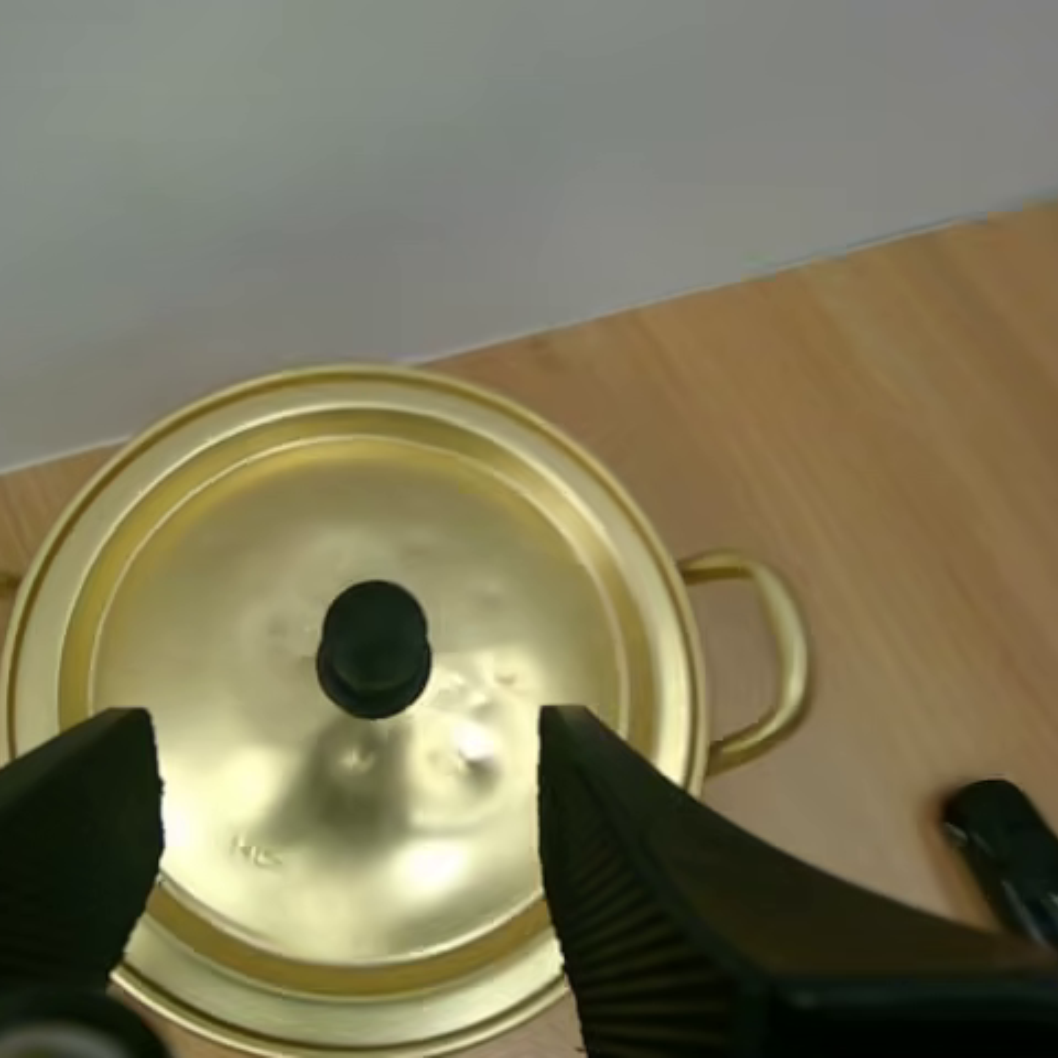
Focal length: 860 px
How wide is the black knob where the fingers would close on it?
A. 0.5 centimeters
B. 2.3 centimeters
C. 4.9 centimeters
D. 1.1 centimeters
B

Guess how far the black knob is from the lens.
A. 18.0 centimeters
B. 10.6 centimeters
A

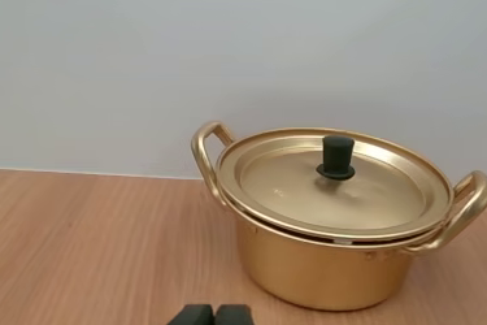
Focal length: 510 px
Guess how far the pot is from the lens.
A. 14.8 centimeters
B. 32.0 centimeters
B

